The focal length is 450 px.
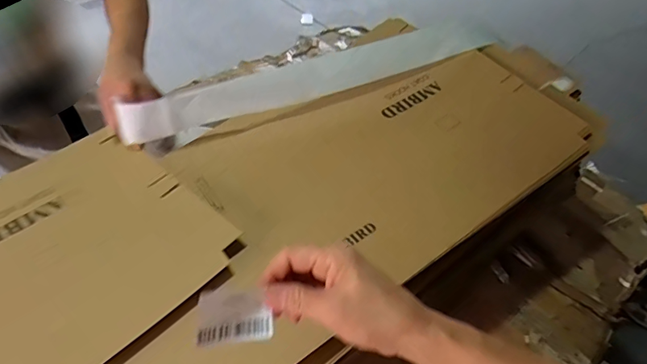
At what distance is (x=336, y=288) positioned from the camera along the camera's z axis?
1.089 ft

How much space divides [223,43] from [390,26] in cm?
152.3

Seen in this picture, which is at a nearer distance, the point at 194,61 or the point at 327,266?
the point at 327,266

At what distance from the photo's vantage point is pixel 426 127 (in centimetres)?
71.9

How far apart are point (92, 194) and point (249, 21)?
71.37 inches

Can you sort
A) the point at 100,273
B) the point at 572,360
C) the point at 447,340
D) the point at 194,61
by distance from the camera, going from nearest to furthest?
the point at 447,340, the point at 100,273, the point at 572,360, the point at 194,61

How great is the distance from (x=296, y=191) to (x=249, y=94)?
158 mm

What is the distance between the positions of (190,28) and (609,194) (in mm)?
1875

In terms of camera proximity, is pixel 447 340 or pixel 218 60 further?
pixel 218 60

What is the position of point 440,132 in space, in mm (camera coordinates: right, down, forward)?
(185, -79, 720)

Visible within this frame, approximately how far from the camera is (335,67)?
2.291ft

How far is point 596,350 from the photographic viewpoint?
71.5 cm

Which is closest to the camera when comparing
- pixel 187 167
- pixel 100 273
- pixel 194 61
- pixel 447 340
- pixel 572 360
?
pixel 447 340

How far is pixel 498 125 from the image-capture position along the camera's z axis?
738mm

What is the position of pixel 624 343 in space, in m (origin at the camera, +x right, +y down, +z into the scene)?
(0.995, 0.532, 1.503)

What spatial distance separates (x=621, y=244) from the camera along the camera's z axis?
0.876 meters

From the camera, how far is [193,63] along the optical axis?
7.030ft

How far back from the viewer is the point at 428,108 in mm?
729

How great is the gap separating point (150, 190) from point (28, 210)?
0.478ft

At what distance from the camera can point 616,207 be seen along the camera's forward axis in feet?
3.073

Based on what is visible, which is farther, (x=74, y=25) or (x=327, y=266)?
(x=74, y=25)

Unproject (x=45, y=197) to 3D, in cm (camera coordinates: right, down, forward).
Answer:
(-34.9, 1.9, 57.1)

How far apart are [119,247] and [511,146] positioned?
596 mm
